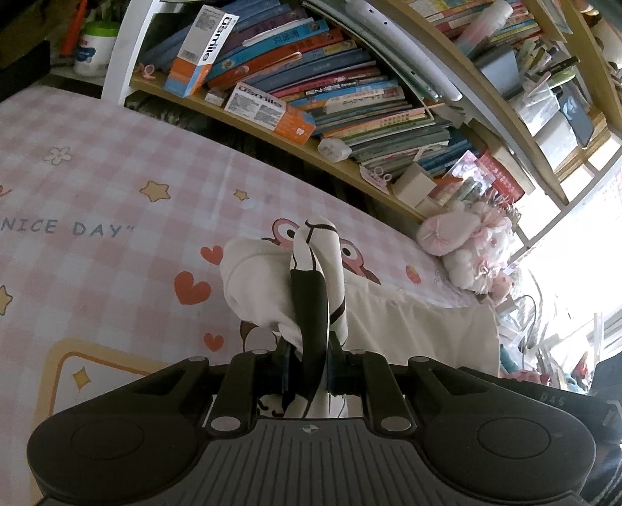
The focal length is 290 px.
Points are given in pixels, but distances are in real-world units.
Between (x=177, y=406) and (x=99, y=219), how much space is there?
0.241 m

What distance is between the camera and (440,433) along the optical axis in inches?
2.07

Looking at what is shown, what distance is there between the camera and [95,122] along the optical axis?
0.919ft

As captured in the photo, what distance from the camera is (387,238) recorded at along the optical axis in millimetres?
501

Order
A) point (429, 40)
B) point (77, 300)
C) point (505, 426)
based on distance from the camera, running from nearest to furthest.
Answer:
point (505, 426)
point (77, 300)
point (429, 40)

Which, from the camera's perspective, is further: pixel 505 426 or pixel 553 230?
pixel 553 230

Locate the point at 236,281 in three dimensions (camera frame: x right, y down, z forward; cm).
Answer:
(-3.5, 0.6, 13.5)

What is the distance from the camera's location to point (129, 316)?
0.624 ft

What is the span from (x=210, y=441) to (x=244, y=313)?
3.19 inches

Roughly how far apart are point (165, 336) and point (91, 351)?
61 mm

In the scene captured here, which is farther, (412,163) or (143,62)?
(412,163)

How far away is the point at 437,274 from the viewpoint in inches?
21.21

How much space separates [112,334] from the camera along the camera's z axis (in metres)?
0.174

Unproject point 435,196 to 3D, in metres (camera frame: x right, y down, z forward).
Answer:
(0.262, -0.152, 0.560)

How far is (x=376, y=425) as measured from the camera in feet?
0.193

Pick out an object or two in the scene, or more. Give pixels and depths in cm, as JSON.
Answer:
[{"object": "pink checked mat", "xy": [97, 195], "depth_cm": 23.0}]

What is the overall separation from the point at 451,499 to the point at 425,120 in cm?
58.1

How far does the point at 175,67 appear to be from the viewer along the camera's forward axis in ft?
1.035
